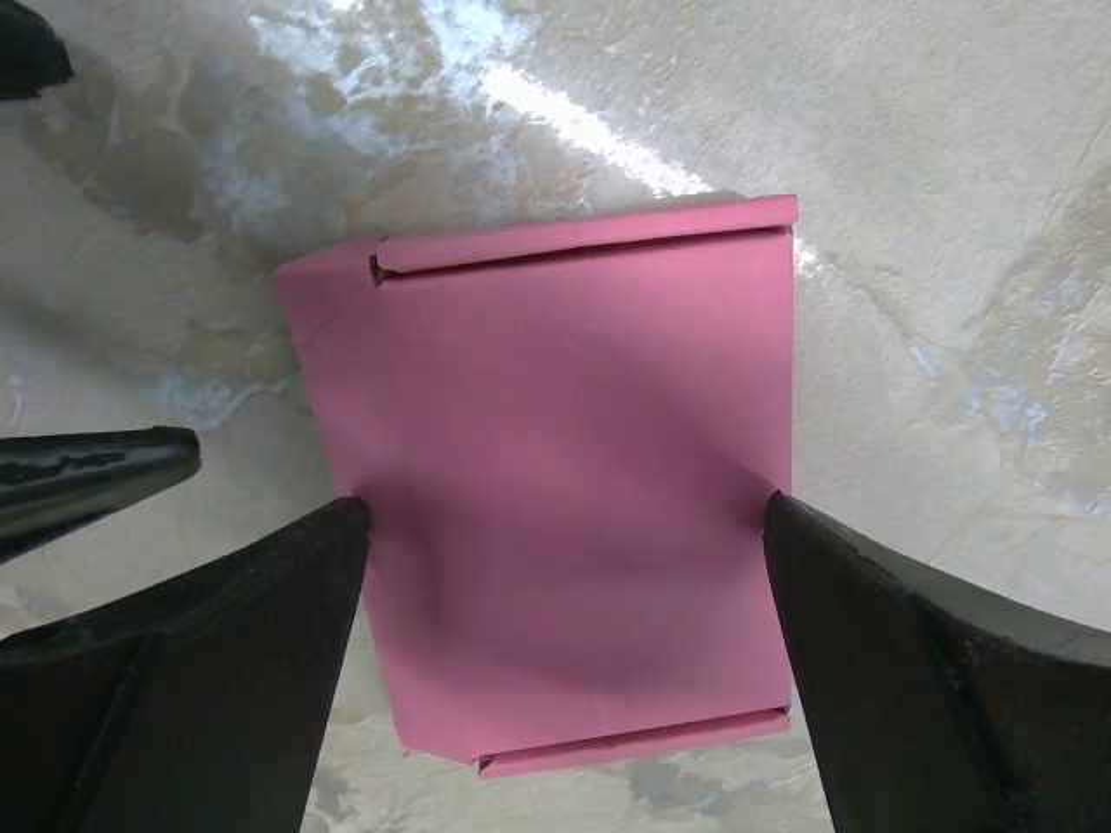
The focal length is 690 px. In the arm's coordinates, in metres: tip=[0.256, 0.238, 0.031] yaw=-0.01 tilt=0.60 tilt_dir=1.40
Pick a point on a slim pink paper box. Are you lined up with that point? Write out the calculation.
Slim pink paper box: at (552, 403)
Where the gripper would land if it went straight down: (562, 509)
Error right in the picture ≈ -0.002 m
Error up in the picture ≈ 0.024 m
Picture right, in the arm's axes = (cos(yaw), sin(yaw)) = (cos(-0.01), sin(-0.01)) = (1.000, -0.010)
Picture up, in the arm's axes = (-sin(yaw), cos(yaw)) = (0.010, 1.000)
Move = error right * picture right + error up * picture up = -0.002 * (1.000, -0.010) + 0.024 * (0.010, 1.000) = (-0.002, 0.024) m
Goal = tip + move = (0.256, 0.238) + (-0.002, 0.024) = (0.254, 0.262) m
Length of the move = sqrt((-0.002)^2 + 0.024^2) = 0.024 m
Lined up (within 0.02 m)? 0.024 >= 0.02, so no
